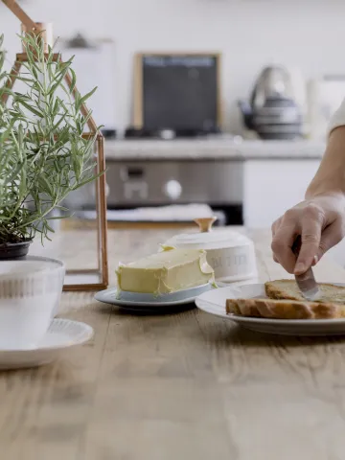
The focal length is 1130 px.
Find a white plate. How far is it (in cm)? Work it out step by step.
Location: (150, 299)
Endpoints: (96, 299), (212, 288)
Size in pixels = √((212 − 96)² + (299 − 288)²) = 117 px
Physical size ≈ 15.5 cm
Depth = focal length × physical size ÷ size in pixels = 1130 × 15.5 ÷ 117 = 149.7 cm
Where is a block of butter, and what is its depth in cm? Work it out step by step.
Location: (166, 272)
Endpoints: (118, 279), (210, 265)
Size in pixels = √((210 − 118)² + (279 − 265)²) = 93 px
Physical size ≈ 12.4 cm
Depth = focal length × physical size ÷ size in pixels = 1130 × 12.4 ÷ 93 = 150.7 cm
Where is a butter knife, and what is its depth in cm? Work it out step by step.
Location: (306, 278)
Endpoints: (296, 239), (312, 300)
Size in pixels = √((312 − 296)² + (300 − 239)²) = 63 px
Physical size ≈ 8.6 cm
Depth = focal length × physical size ÷ size in pixels = 1130 × 8.6 ÷ 63 = 154.3 cm
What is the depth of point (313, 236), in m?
1.642
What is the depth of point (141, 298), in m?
1.501
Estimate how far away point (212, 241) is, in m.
1.666
